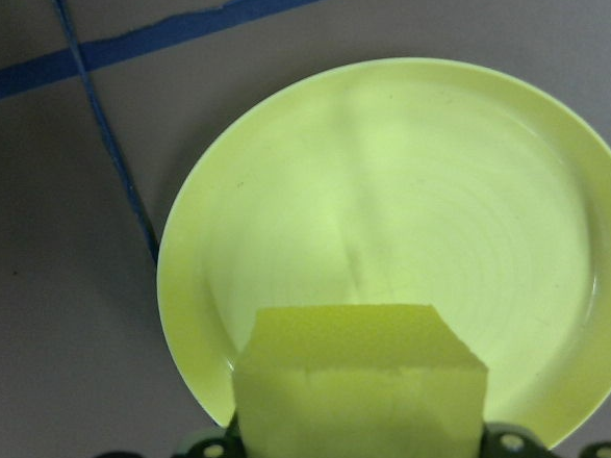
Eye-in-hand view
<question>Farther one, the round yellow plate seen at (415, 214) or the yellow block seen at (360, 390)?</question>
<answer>The round yellow plate.</answer>
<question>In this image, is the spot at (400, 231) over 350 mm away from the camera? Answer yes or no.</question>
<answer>no</answer>
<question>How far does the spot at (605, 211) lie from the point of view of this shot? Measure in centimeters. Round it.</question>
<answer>Around 19 cm.</answer>
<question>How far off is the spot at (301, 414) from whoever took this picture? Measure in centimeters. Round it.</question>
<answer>Roughly 11 cm from the viewpoint.</answer>
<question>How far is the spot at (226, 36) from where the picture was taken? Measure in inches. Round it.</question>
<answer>7 in, roughly.</answer>
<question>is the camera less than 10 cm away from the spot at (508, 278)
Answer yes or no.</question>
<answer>no</answer>
